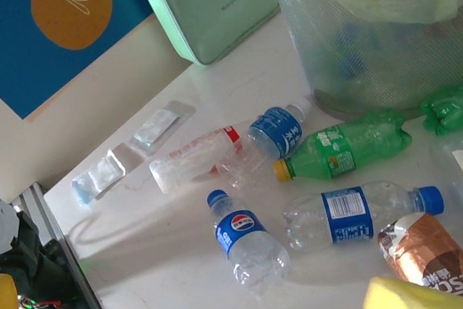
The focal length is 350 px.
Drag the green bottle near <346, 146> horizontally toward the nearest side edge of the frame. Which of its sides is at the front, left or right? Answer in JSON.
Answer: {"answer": "right"}
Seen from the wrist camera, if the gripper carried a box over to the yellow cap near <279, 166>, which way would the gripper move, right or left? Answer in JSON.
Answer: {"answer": "right"}
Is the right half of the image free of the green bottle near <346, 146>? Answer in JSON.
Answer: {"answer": "no"}
